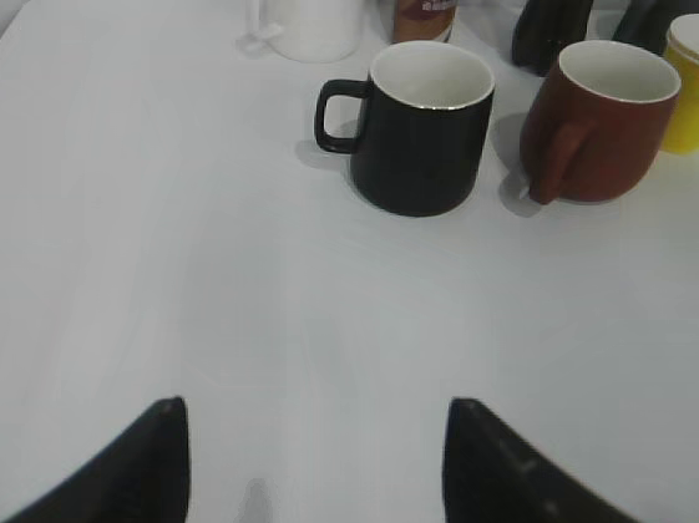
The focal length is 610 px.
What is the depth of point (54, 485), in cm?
29.1
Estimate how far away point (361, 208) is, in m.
0.428
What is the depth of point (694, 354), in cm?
35.1
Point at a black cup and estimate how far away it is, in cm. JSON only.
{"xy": [426, 94], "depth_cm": 44.0}
